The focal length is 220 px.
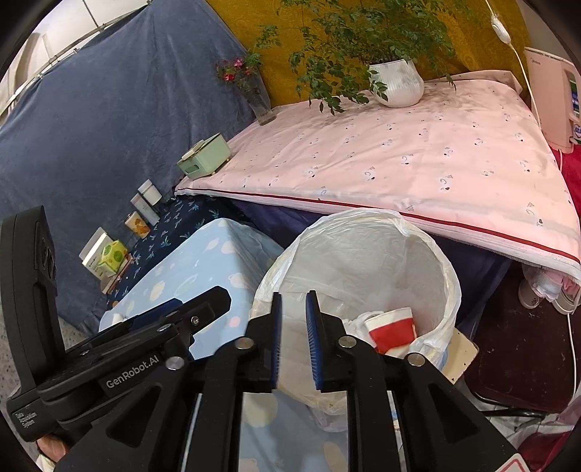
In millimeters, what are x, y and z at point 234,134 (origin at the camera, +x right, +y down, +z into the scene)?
(-338, -639, 1171)

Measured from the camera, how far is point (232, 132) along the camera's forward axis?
115.7 centimetres

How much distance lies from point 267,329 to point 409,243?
237 millimetres

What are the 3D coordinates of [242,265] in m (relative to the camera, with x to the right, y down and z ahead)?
(-0.094, 0.040, 0.418)

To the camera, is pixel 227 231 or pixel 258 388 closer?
pixel 258 388

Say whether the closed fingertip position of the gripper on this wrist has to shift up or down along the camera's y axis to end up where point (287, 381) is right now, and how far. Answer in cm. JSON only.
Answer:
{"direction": "down", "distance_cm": 10.5}

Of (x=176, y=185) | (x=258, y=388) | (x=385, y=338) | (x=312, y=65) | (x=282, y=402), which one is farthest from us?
(x=176, y=185)

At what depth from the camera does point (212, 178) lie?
69.2cm

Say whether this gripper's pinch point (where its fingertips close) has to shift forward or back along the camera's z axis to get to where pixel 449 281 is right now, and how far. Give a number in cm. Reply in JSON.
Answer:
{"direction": "forward", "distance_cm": 5.3}

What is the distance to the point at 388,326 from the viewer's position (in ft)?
1.128

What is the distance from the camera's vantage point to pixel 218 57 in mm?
842

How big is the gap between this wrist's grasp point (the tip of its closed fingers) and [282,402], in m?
0.152

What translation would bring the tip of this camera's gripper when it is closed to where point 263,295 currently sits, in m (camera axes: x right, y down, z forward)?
(-0.040, 0.032, 0.171)

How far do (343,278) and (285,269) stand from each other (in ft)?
0.424

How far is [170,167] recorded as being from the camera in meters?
1.018

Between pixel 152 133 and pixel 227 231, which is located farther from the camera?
pixel 152 133

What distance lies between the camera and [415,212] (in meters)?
0.250

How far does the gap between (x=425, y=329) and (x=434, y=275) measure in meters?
0.135

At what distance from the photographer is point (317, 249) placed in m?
0.344

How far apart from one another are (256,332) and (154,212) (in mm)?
1185

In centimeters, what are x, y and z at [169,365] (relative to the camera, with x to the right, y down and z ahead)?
(-4.3, 4.3, 6.2)

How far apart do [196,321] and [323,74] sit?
0.621 metres

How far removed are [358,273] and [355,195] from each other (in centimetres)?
14.2

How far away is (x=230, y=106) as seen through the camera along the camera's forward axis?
3.514ft

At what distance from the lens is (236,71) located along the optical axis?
2.689ft

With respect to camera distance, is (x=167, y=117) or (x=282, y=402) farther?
(x=167, y=117)

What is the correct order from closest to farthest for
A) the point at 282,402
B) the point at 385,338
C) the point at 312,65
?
the point at 282,402, the point at 385,338, the point at 312,65
